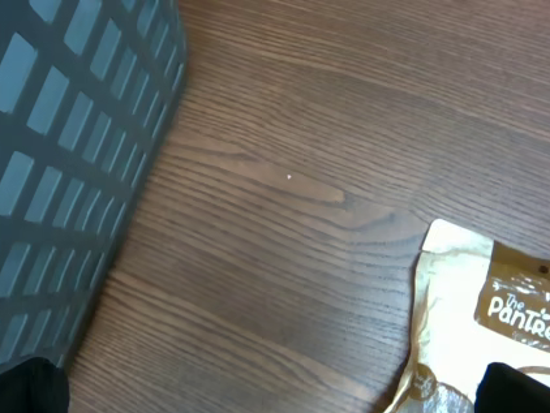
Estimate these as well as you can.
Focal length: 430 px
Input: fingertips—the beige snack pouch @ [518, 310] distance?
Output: about 24.5 centimeters
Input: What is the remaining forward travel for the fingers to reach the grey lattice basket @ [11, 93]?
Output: about 8.6 centimeters
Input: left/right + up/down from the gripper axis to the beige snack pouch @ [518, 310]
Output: right by 16.6 centimeters; down by 9.2 centimeters
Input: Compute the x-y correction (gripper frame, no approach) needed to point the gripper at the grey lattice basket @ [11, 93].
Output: left by 8.9 centimeters; up by 5.2 centimeters
